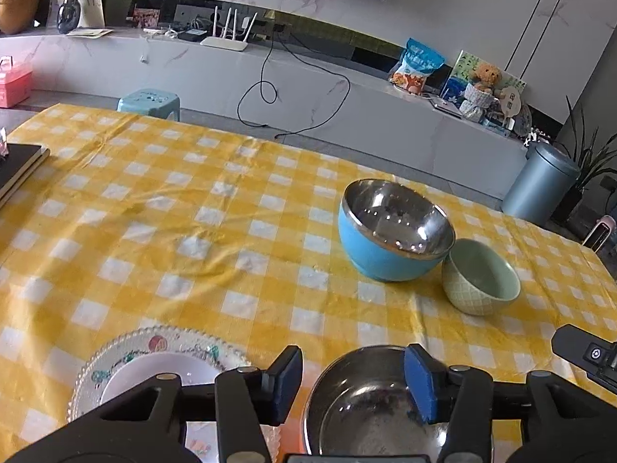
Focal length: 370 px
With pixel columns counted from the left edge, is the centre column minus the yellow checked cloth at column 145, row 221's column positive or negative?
positive
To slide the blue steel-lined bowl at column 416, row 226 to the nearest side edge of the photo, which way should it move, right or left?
right
